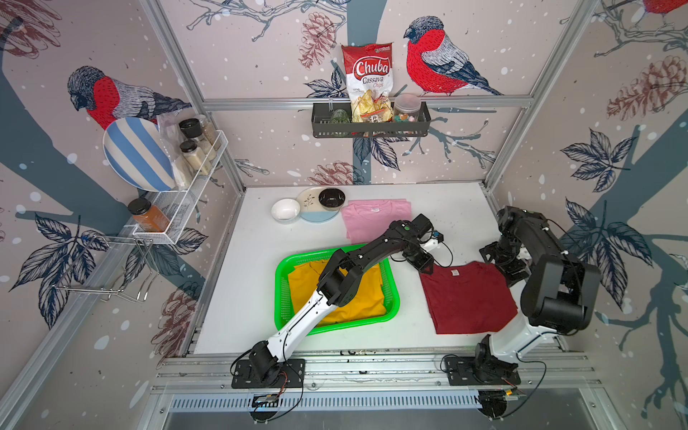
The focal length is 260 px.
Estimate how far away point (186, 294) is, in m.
0.886
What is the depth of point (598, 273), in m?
0.463
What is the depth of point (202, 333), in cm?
82.9
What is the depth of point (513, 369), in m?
0.637
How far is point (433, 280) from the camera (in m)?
0.915
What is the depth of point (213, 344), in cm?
80.3
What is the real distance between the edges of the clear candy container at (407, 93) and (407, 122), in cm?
9.2
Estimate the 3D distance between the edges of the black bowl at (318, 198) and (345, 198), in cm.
11.9
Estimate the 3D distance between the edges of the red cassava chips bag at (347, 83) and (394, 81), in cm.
17.0
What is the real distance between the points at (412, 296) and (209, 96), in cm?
101.1
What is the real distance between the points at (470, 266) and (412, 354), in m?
0.379
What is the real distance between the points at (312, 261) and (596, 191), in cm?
86.8
